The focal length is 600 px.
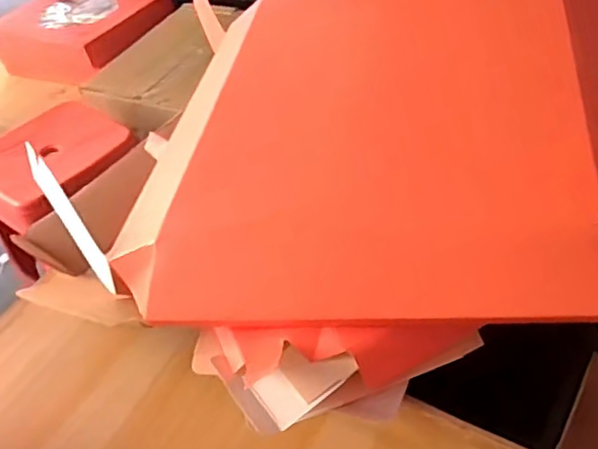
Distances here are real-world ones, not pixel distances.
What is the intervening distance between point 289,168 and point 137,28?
1479mm

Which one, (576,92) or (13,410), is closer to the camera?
(576,92)

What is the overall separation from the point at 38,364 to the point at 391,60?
460mm

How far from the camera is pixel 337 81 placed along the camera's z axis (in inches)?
23.18

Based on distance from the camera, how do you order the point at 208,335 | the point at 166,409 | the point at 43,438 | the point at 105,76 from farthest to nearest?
the point at 105,76, the point at 43,438, the point at 166,409, the point at 208,335

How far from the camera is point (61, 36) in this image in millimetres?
1842

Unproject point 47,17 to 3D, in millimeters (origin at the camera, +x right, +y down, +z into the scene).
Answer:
(-774, -655, 2013)

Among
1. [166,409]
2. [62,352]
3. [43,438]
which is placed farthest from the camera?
[62,352]

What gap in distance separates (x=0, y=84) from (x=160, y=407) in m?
1.759

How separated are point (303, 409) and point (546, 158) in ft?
0.826

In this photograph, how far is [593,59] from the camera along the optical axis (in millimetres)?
478

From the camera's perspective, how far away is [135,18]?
1.839m

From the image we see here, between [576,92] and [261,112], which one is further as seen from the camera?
[261,112]

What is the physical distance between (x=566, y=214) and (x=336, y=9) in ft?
1.212

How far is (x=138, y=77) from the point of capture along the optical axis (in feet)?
5.281

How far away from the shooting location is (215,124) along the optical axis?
572 millimetres

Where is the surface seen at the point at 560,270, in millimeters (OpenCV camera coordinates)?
(174, 31, 382)

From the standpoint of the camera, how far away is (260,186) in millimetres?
533

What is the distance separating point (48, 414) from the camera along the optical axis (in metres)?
0.612

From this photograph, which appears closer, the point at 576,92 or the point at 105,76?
the point at 576,92

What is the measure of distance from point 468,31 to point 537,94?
0.123 metres

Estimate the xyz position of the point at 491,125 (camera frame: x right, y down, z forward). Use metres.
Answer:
(0.164, -0.084, 0.489)

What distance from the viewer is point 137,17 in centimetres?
184.6
